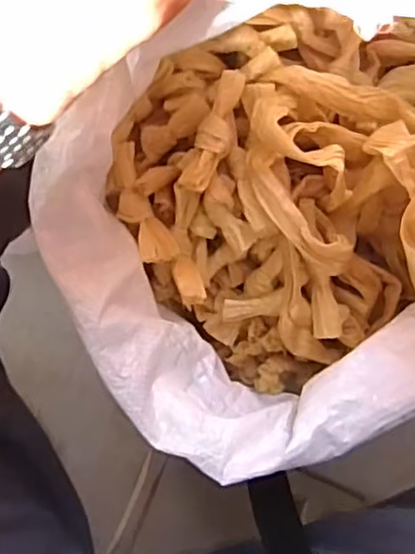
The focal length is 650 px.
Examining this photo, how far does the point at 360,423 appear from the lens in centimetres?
36.0

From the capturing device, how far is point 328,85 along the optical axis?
396 millimetres

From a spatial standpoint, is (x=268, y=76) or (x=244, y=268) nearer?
(x=268, y=76)

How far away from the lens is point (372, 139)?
0.399m

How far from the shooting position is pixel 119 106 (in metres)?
0.345

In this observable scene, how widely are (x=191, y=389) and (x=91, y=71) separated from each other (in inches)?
9.09

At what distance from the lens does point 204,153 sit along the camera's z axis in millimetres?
384

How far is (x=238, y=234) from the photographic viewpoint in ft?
1.325

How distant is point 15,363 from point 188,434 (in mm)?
465

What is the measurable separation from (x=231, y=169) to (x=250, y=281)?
0.078 m

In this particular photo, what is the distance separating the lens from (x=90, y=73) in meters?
0.210

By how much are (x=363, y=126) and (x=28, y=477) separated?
0.994 feet

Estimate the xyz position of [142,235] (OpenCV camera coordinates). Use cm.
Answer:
(-3.8, -2.7, 39.7)

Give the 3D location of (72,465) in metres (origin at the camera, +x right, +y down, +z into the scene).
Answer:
(-0.149, 0.209, 0.796)

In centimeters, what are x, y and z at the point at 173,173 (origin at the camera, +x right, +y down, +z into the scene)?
(-2.0, -6.5, 39.6)

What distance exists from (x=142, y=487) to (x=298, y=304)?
38.7cm

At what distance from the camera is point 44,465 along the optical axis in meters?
0.428

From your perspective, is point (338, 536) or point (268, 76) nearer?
point (268, 76)

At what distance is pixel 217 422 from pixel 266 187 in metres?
0.135

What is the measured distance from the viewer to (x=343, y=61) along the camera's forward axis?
16.97 inches
